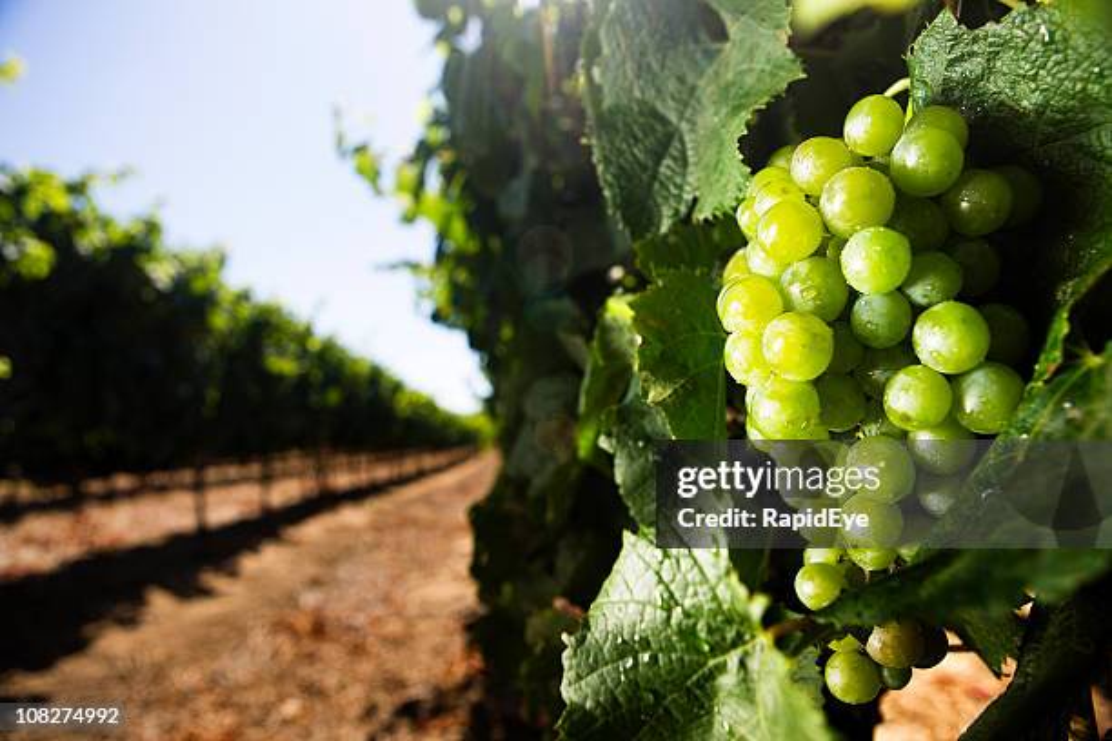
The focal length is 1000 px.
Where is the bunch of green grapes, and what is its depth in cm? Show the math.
Position in the image: (876, 335)
Opposite edges: (865, 700), (882, 100)
Span in pixels = √((882 − 865)² + (700 − 100)²) = 600 px
Physical span ≈ 14.4 cm
Distance from the camera = focal length × physical span ÷ span in pixels = 1000 × 14.4 ÷ 600 = 24.0 cm
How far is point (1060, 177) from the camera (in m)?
0.239
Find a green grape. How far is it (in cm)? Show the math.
Position in the image: (925, 162)
Opposite edges: (894, 182), (956, 140)
Span in pixels = √((956 − 894)² + (182 − 140)²) = 75 px
Physical span ≈ 1.7 cm
Distance from the camera = focal length × physical span ÷ span in pixels = 1000 × 1.7 ÷ 75 = 22.7 cm
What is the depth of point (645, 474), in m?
0.377
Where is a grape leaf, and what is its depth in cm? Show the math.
Position in the image: (682, 353)
Opposite edges: (671, 273), (695, 438)
Span in pixels = √((695 − 671)² + (438 − 273)²) = 167 px
Physical span ≈ 5.1 cm
Distance from the camera = focal length × physical span ÷ span in pixels = 1000 × 5.1 ÷ 167 = 30.5 cm
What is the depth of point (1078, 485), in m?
0.204
